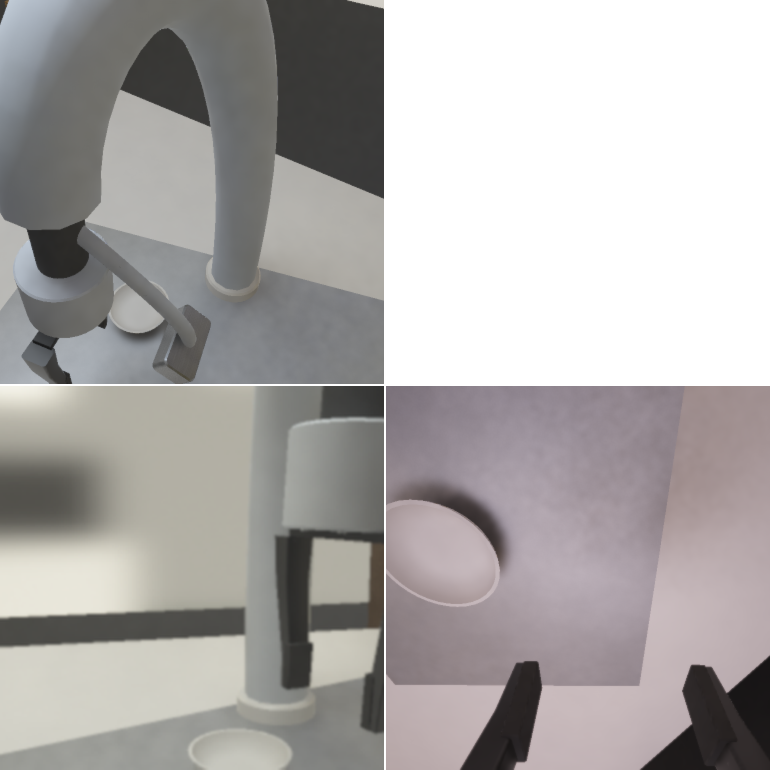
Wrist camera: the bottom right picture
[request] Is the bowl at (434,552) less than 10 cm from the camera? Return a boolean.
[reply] false
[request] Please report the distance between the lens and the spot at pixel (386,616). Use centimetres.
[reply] 27 cm
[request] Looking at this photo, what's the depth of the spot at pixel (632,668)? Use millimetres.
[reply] 289 mm
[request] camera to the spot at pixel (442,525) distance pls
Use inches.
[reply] 8 in
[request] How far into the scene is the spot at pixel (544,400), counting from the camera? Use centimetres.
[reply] 15 cm
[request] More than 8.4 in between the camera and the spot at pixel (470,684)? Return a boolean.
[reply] true
